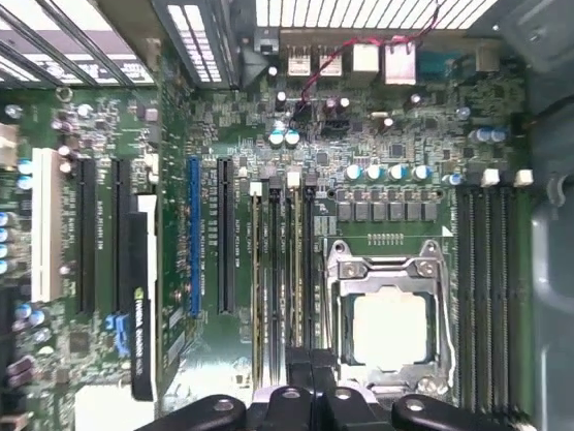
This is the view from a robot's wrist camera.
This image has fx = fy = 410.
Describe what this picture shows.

A robot's or hand-held gripper's black fingers reach in from the bottom edge over a green computer motherboard with a processor socket, memory slots and expansion slots inside a metal case.

Along the viewing direction, how far away is the socket located at (388, 321)? [metres] Roughly is fine.

0.24

Report the depth value at the surface at (53, 378). [metres] Roughly is fine.

0.24

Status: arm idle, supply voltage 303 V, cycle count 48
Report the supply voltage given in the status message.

303 V

Can you tell if the surface at (122, 340) is more than 0.5 m away from the camera? Yes or no?

No

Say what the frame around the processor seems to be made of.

It seems to be made of silvery metal.

